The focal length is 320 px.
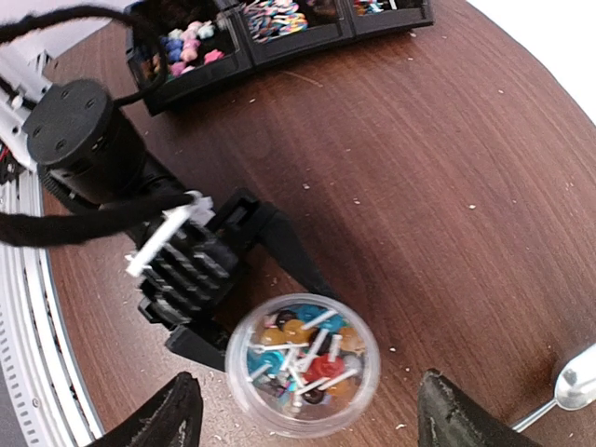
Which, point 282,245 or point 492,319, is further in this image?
point 492,319

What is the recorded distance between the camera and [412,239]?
26.3 cm

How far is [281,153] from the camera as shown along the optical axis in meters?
0.299

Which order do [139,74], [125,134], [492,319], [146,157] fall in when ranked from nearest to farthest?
[125,134], [146,157], [492,319], [139,74]

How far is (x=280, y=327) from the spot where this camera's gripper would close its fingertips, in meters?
0.084

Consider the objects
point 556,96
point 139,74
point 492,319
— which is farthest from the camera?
point 556,96

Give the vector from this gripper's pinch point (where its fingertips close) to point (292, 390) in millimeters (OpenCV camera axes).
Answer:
(-7, 43, 72)

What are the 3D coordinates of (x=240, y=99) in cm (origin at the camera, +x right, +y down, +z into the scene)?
(-6.8, -13.4, 32.6)

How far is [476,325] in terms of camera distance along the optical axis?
23.4cm

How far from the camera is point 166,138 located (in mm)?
315

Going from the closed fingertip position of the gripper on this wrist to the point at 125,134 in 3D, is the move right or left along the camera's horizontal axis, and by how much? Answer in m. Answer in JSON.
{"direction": "left", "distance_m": 0.104}

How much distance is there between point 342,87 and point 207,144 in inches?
6.23

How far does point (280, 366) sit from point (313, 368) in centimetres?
1.9

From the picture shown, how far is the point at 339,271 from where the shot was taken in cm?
25.8

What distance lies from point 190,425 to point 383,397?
186mm

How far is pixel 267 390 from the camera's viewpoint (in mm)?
160

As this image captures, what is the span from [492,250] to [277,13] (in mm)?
391

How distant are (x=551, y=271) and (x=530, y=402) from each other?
0.423ft

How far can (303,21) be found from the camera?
1.150 feet

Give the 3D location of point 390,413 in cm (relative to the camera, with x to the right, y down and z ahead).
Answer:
(7.1, 15.4, 21.5)

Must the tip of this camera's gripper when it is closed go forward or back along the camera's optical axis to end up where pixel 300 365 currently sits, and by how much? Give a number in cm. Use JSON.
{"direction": "forward", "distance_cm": 7.5}

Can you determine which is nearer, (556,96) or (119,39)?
(556,96)

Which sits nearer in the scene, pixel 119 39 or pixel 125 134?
pixel 125 134

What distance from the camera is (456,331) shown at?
9.20 inches

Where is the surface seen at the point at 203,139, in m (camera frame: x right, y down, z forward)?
(-0.103, -0.085, 0.311)

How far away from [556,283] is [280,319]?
271 millimetres

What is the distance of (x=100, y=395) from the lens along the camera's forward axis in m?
0.226
